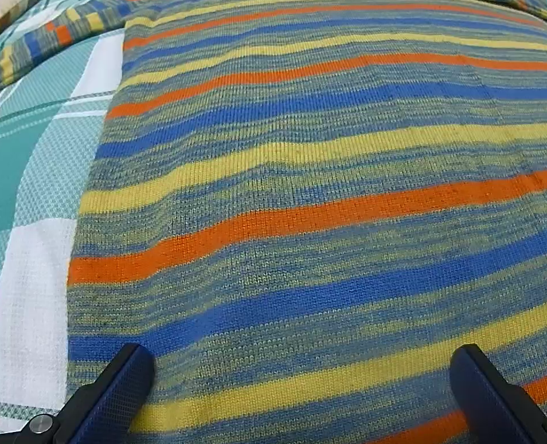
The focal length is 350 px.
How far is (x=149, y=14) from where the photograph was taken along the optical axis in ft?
0.712

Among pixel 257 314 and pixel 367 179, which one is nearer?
pixel 257 314

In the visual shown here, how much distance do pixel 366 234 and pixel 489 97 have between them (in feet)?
0.331

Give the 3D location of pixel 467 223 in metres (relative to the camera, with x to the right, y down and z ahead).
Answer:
(0.063, 0.000, 0.102)

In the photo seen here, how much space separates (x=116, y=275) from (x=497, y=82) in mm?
190

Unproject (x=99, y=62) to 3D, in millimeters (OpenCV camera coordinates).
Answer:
(-117, -107, 197)

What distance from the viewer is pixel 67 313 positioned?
0.102 metres

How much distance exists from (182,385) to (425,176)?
0.337 feet

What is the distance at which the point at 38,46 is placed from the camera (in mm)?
215

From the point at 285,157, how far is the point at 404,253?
53 millimetres

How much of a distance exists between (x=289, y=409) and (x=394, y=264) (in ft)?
0.167

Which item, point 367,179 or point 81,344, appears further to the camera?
point 367,179

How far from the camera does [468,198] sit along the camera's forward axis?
0.107 metres

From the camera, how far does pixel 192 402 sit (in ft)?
0.280

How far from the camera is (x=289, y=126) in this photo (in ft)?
0.437

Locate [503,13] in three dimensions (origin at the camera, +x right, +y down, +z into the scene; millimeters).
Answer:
(175, -170, 197)

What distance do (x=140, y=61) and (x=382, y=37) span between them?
0.139m

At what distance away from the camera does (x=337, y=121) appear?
133mm

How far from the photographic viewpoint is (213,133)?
0.442 feet

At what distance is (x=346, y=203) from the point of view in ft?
0.365

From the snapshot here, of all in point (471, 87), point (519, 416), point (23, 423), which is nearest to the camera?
point (519, 416)

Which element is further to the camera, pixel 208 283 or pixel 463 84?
pixel 463 84

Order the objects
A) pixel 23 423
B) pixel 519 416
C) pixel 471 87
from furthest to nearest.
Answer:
pixel 471 87 → pixel 23 423 → pixel 519 416
